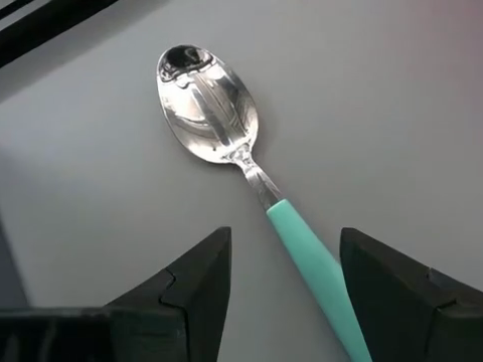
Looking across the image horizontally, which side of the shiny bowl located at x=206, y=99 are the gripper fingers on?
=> Right.
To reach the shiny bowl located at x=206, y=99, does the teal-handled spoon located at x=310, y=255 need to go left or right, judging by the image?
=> Left.
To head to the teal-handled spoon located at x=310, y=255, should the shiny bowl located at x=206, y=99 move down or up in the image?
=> Down.
